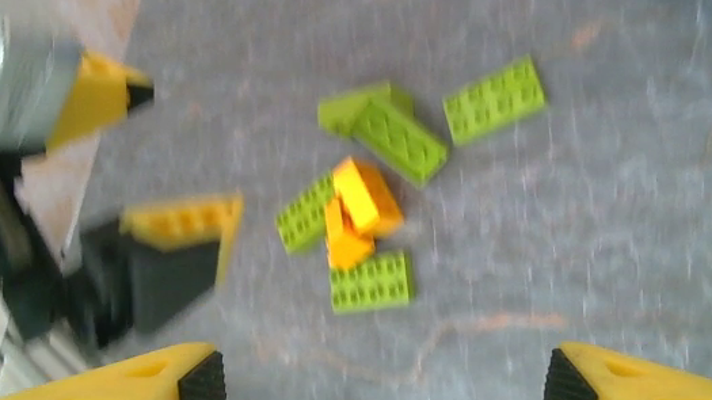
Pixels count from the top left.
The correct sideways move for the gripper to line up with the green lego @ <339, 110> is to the left.
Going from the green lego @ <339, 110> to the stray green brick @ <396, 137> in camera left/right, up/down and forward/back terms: 40 mm right, 21 mm down and 24 mm back.
